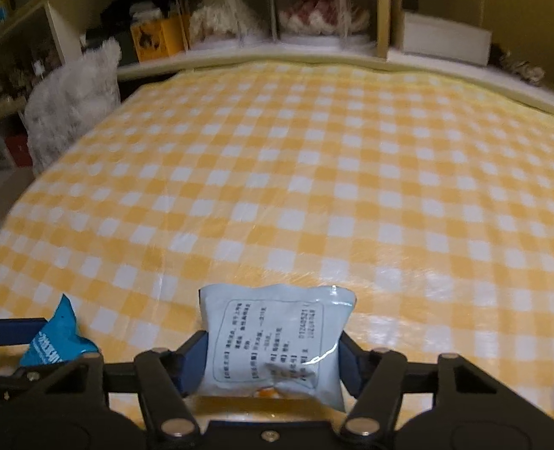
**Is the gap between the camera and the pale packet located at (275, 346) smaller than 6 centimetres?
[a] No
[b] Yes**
[a] No

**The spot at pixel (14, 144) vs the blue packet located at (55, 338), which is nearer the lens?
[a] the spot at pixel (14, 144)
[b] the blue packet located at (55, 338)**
[b] the blue packet located at (55, 338)

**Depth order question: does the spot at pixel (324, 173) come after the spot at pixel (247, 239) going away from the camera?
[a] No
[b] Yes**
[b] Yes

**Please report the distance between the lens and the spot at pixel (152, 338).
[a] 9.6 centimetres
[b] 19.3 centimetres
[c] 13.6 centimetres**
[b] 19.3 centimetres

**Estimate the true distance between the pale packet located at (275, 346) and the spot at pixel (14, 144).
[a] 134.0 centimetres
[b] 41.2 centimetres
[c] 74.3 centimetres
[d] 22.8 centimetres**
[a] 134.0 centimetres

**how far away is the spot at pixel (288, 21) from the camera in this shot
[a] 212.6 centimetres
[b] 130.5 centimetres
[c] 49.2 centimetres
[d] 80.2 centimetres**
[c] 49.2 centimetres

